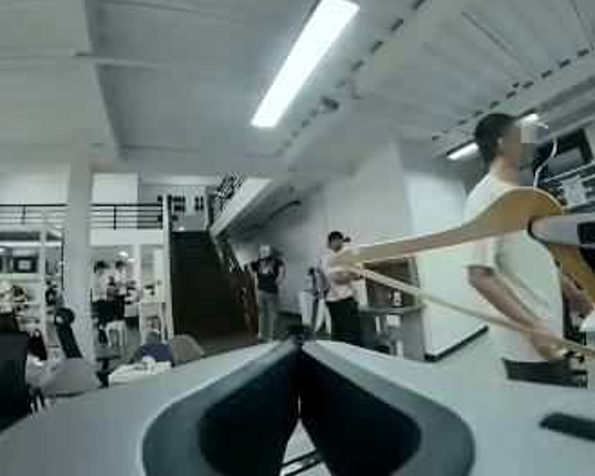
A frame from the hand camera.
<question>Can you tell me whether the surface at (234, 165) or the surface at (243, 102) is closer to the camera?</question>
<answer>The surface at (243, 102)</answer>
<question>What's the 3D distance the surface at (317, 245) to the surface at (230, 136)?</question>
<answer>Around 8.6ft</answer>
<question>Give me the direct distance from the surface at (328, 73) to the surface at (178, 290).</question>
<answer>Around 13.2ft</answer>
